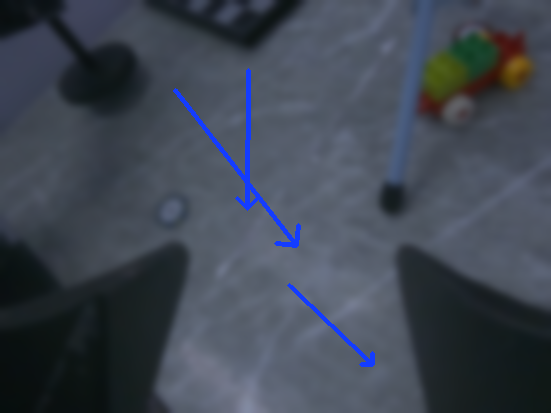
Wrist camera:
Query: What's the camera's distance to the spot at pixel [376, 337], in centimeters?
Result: 27.5 cm
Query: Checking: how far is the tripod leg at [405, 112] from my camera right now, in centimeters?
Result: 27.3 cm
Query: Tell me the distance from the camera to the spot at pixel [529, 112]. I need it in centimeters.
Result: 31.2 cm
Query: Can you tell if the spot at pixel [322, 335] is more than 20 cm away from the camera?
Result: yes
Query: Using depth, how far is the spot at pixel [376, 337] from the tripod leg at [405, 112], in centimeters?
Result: 17.1 cm
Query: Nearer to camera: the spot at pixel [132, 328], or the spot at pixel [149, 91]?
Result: the spot at pixel [132, 328]
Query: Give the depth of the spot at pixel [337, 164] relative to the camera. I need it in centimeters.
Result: 36.1 cm
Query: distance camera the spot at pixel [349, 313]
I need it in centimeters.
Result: 29.1 cm
